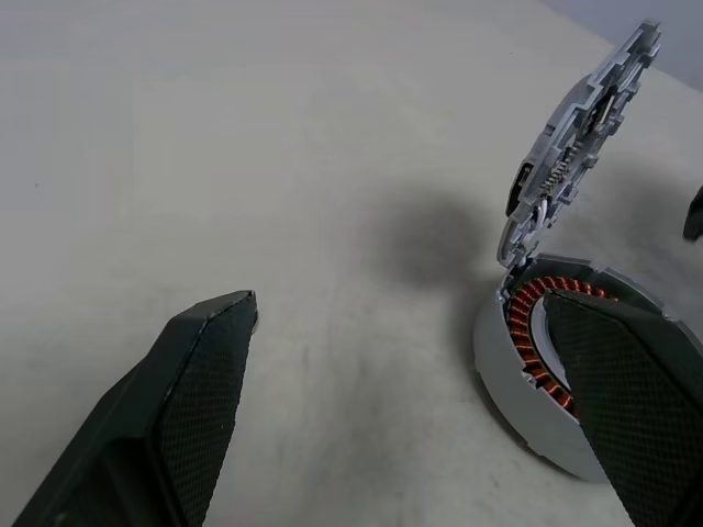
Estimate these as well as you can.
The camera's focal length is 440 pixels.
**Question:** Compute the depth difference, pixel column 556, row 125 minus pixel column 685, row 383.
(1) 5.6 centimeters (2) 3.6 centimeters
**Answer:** 1

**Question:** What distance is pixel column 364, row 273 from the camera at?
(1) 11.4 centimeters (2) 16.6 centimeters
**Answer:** 2

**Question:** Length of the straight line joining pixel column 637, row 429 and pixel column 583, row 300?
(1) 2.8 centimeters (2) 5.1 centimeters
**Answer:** 1

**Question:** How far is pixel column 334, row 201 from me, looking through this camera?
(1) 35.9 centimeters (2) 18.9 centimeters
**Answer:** 2

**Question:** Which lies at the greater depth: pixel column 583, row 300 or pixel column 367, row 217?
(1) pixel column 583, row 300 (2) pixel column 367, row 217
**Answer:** 2

